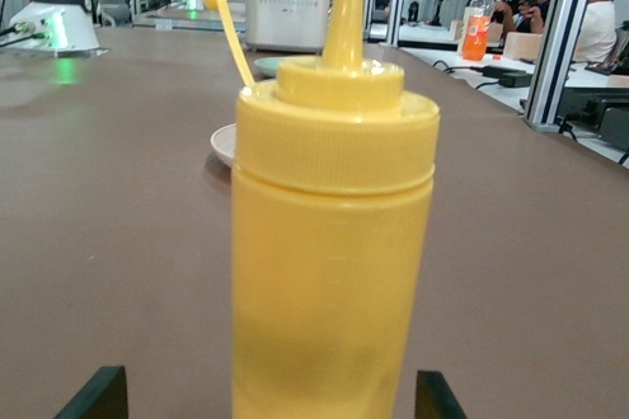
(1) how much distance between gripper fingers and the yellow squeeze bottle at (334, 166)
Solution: 7.9cm.
